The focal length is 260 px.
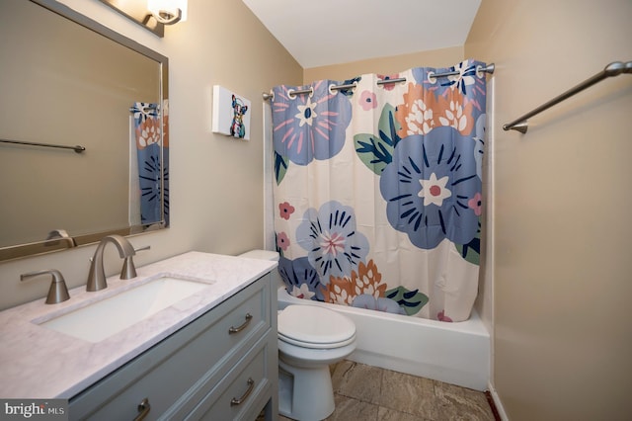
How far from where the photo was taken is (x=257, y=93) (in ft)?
6.16

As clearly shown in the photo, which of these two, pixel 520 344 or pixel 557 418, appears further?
pixel 520 344

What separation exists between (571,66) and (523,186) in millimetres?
483

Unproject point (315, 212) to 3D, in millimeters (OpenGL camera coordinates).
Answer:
(-4, -18, -1920)

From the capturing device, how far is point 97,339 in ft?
2.55

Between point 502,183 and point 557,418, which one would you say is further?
point 502,183

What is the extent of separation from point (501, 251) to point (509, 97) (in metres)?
0.78

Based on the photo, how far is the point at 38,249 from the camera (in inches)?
31.6

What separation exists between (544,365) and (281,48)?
2.52 metres

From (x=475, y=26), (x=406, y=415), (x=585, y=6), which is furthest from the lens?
(x=475, y=26)

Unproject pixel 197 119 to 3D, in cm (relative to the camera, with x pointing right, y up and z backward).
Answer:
(-62, 48, -137)

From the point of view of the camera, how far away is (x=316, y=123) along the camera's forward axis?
1.86 metres

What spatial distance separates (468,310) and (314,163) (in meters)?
1.39

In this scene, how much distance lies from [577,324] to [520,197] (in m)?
0.57

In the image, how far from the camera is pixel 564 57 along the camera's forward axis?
0.85 meters

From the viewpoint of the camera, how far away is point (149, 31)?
1.12 m

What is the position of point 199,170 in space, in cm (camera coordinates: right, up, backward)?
(-62, 21, -140)

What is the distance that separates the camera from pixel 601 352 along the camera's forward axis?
68cm

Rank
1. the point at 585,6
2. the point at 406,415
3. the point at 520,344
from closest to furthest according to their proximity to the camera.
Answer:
the point at 585,6, the point at 520,344, the point at 406,415

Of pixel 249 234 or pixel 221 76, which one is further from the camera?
pixel 249 234

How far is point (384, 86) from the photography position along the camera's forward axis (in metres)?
1.73

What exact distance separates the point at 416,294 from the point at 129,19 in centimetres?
204

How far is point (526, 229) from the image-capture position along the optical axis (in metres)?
1.11
